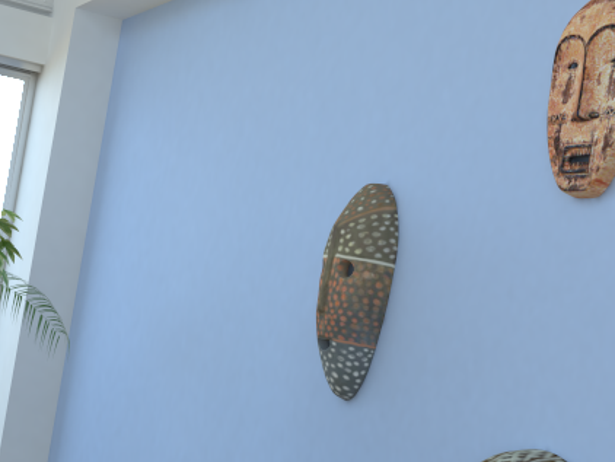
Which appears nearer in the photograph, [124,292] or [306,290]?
[306,290]

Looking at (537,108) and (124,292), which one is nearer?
(537,108)

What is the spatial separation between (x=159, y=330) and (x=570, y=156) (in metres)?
2.11

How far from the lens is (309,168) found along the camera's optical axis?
140 inches

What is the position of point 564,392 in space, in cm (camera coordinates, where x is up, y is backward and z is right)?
(-31, -246, 49)

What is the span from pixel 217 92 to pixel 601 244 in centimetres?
203

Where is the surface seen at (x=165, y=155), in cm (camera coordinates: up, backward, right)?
(27, -455, -50)

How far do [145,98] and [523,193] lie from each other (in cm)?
244

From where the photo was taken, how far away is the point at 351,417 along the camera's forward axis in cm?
313

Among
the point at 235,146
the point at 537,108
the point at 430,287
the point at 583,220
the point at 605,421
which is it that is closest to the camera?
the point at 605,421

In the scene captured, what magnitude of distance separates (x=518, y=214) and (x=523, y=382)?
35 centimetres

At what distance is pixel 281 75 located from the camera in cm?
382

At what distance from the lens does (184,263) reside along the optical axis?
4.23 meters

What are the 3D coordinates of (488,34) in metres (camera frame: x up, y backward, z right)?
(0.44, -2.90, 0.40)

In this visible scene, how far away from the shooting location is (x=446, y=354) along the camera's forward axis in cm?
282

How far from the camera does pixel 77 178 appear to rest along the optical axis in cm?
517

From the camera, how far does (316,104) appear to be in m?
3.59

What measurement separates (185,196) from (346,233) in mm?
1311

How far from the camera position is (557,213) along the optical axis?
2.58 meters

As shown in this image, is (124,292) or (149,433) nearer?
(149,433)

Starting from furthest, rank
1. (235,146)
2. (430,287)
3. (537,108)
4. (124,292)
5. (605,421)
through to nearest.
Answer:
(124,292) > (235,146) > (430,287) > (537,108) > (605,421)

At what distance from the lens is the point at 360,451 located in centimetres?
306

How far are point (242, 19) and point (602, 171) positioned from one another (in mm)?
1963
